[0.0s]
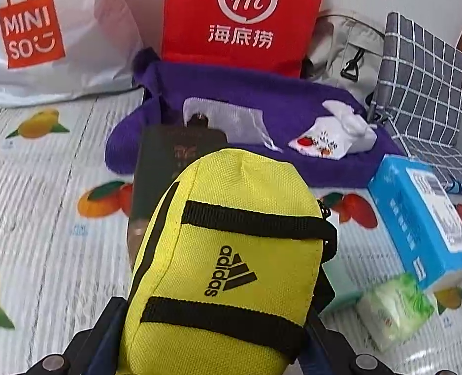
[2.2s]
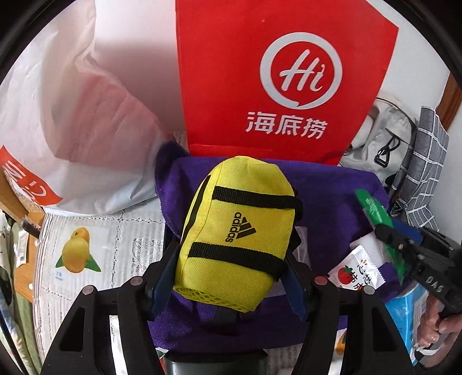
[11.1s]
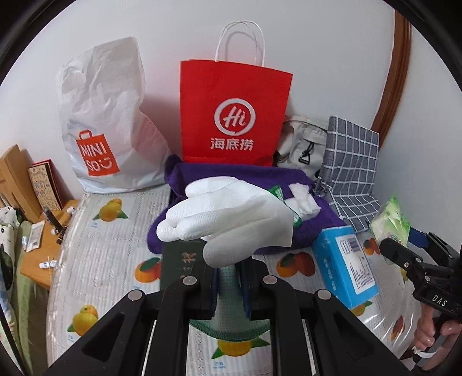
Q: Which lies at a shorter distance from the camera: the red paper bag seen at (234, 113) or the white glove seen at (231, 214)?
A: The white glove
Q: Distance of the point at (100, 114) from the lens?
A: 209 mm
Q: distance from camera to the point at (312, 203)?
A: 354 mm
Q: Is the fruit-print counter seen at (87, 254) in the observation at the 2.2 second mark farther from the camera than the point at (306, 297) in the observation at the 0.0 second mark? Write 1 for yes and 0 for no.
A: 1
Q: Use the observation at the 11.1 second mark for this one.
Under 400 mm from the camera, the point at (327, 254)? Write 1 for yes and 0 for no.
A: 1
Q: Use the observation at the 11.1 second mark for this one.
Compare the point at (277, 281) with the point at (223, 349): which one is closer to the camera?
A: The point at (277, 281)
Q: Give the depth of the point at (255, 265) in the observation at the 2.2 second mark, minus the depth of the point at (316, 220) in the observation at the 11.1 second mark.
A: -272 mm
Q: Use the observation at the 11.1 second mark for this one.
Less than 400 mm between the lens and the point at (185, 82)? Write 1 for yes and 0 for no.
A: 1
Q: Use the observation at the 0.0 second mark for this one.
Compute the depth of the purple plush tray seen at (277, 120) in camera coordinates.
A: 426 mm
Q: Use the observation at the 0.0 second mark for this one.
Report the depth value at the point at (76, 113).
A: 360 mm
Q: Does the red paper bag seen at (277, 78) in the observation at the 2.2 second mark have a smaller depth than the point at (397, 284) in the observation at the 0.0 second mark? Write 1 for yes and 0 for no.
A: 1
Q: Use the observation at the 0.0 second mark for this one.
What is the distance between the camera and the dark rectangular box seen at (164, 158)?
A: 237 mm
